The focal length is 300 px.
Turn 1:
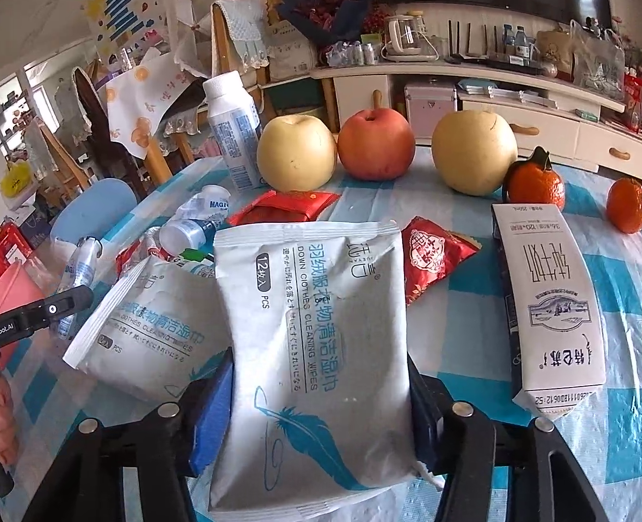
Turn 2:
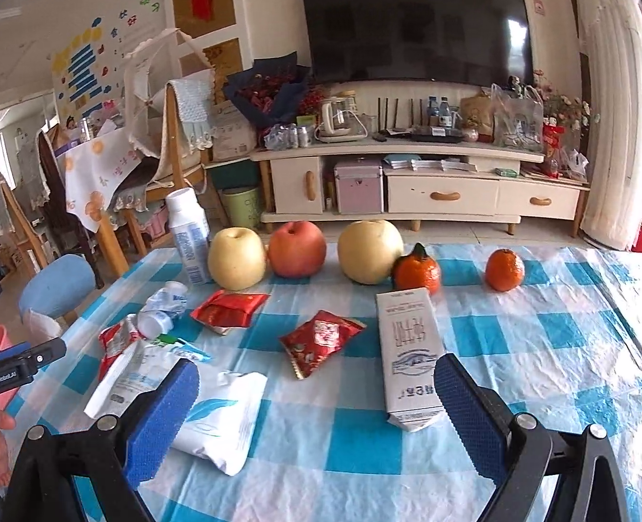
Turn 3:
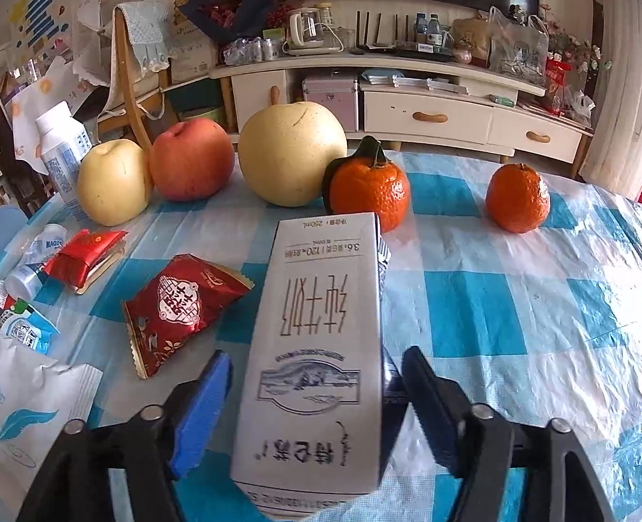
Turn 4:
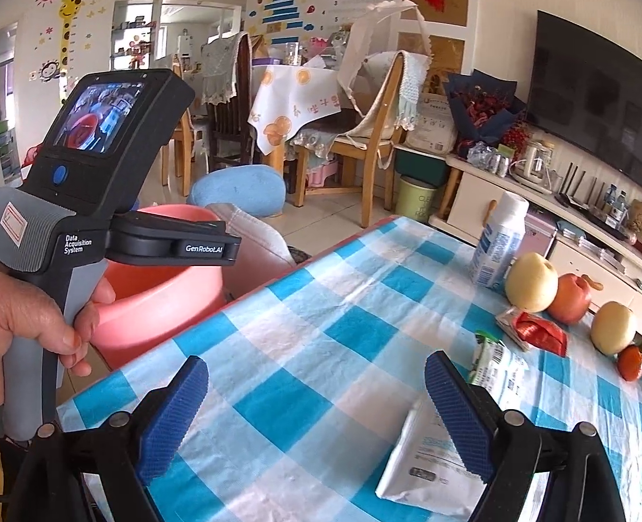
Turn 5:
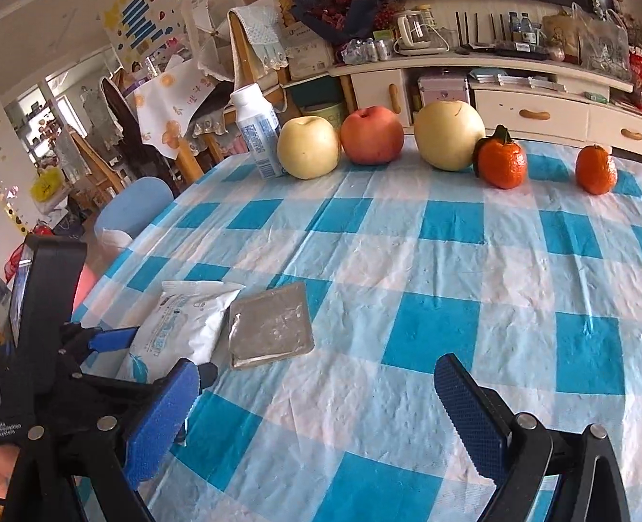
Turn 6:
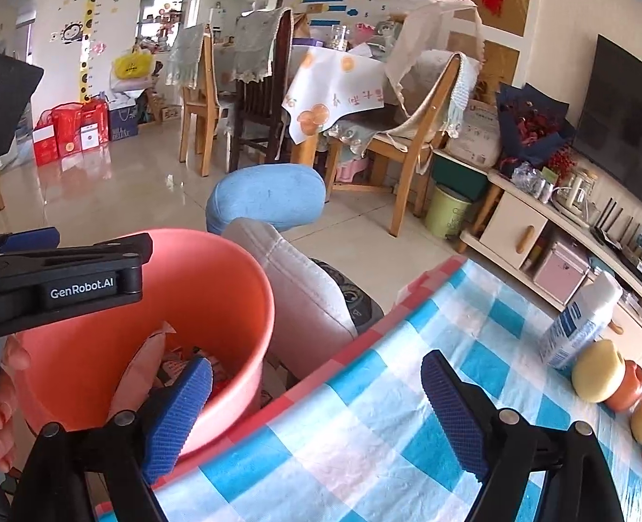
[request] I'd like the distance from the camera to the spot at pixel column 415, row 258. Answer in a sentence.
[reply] The scene depth at the spot at pixel column 415, row 258 is 127.9 cm.
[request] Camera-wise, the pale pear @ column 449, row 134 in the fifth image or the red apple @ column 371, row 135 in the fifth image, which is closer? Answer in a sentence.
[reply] The nearer to the camera, of the pale pear @ column 449, row 134 in the fifth image and the red apple @ column 371, row 135 in the fifth image, is the pale pear.
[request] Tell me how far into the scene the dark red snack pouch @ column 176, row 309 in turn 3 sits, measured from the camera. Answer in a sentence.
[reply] The dark red snack pouch @ column 176, row 309 in turn 3 appears at a camera distance of 13.5 cm.
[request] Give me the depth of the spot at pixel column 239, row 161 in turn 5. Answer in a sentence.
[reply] The distance between the lens and the spot at pixel column 239, row 161 in turn 5 is 51.4 cm.
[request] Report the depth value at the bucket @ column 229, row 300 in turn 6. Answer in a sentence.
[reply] As far as I can tell, the bucket @ column 229, row 300 in turn 6 is 26.2 cm from the camera.
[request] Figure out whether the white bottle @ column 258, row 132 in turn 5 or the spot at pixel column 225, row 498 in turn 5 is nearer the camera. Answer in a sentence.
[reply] In the comparison between the spot at pixel column 225, row 498 in turn 5 and the white bottle @ column 258, row 132 in turn 5, the closer to the camera is the spot at pixel column 225, row 498 in turn 5.
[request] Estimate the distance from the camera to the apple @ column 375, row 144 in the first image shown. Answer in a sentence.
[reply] Seen from the camera, the apple @ column 375, row 144 in the first image shown lies at a depth of 24.8 cm.
